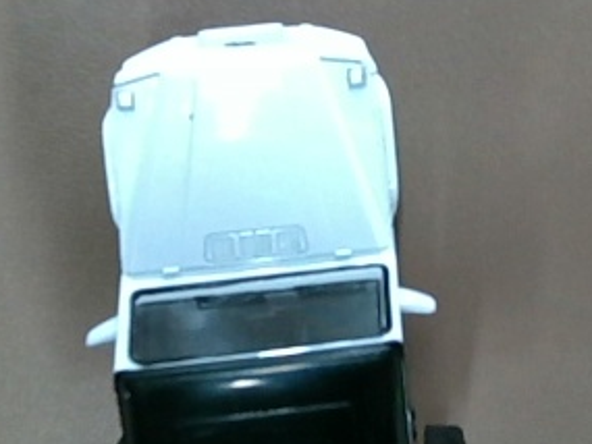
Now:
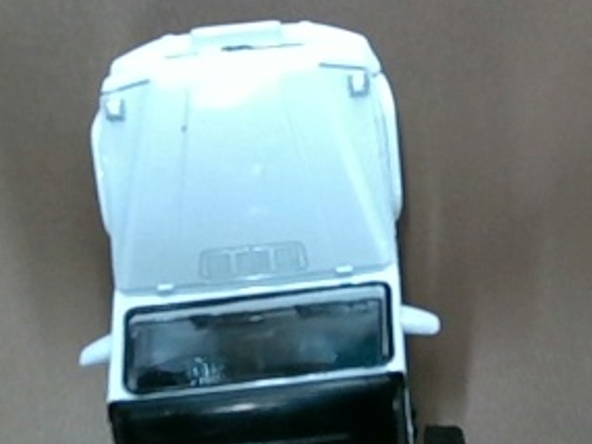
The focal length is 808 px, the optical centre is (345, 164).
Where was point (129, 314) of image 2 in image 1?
moved
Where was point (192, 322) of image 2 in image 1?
moved
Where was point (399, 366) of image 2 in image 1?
moved
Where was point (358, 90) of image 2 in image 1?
moved
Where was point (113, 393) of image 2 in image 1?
moved
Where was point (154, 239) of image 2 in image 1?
moved
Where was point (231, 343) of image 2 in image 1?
moved
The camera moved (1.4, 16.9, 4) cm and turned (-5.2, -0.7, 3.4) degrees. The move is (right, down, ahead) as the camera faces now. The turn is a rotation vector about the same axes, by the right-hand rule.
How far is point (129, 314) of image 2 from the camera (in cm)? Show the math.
In image 1: it moved, so can't triangulate
Depth ~ 12.8 cm
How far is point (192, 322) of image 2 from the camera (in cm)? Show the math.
In image 1: it moved, so can't triangulate
Depth ~ 12.8 cm
